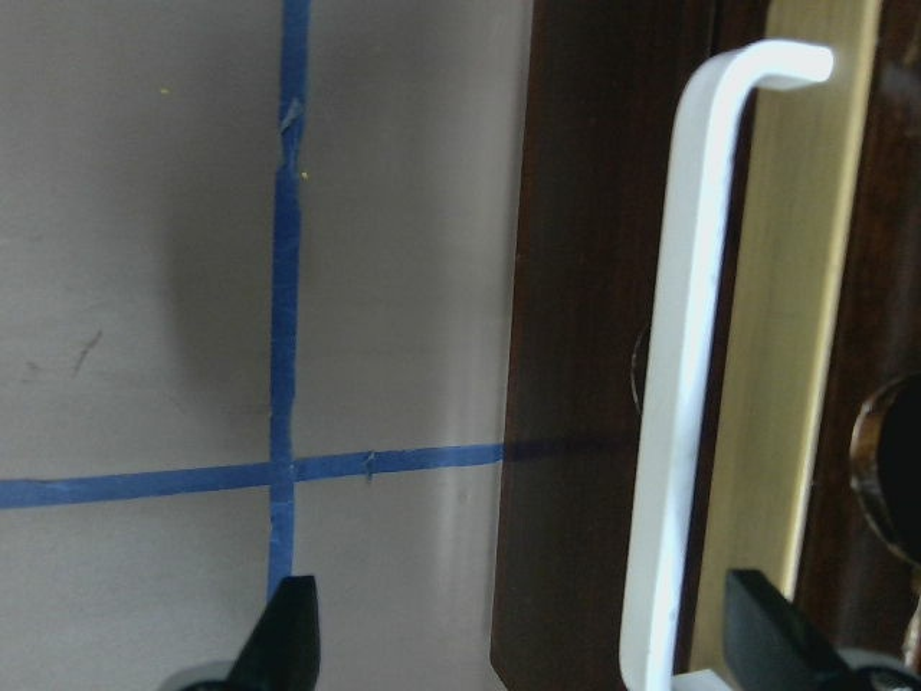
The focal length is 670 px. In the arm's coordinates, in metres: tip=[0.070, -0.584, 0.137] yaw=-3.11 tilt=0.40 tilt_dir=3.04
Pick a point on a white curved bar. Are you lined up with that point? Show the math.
White curved bar: pixel (717, 89)
Where the gripper would land: (365, 432)
Error right in the image ~ 0.040 m
Error up in the image ~ 0.113 m
Image right, in the arm's axes = (cos(yaw), sin(yaw)) = (cos(-3.11), sin(-3.11)) = (-1.000, -0.032)
Image up, in the arm's axes = (-sin(yaw), cos(yaw)) = (0.032, -1.000)
Move = error right * image right + error up * image up = 0.040 * (-1.000, -0.032) + 0.113 * (0.032, -1.000) = (-0.036, -0.114) m
New position = tip + move = (0.070, -0.584) + (-0.036, -0.114) = (0.034, -0.698) m
Distance to move = sqrt((-0.036)**2 + (-0.114)**2) = 0.120 m
Lined up (within 0.02 m)? 0.120 >= 0.02, so no
